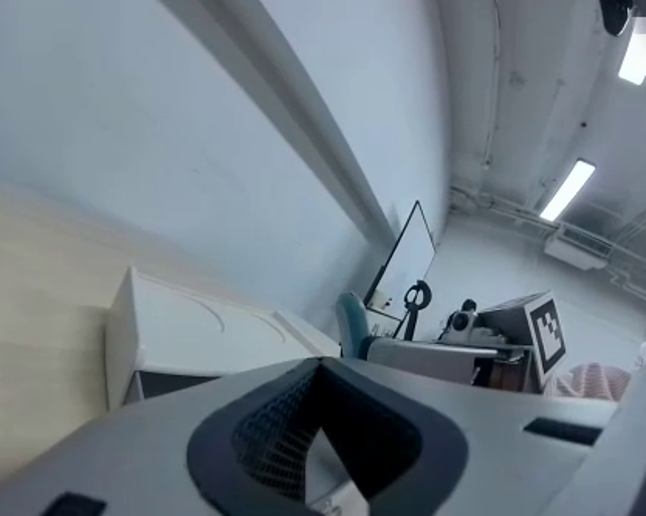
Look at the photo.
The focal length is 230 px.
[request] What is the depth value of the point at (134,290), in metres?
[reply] About 0.178 m from the camera.
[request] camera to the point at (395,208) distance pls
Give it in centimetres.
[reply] Depth: 174.2 cm.
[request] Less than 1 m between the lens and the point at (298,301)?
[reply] no
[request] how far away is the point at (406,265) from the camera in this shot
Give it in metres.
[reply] It's about 1.898 m away.
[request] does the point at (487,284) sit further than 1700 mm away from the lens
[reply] yes
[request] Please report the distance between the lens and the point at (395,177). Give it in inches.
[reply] 60.2 in from the camera.
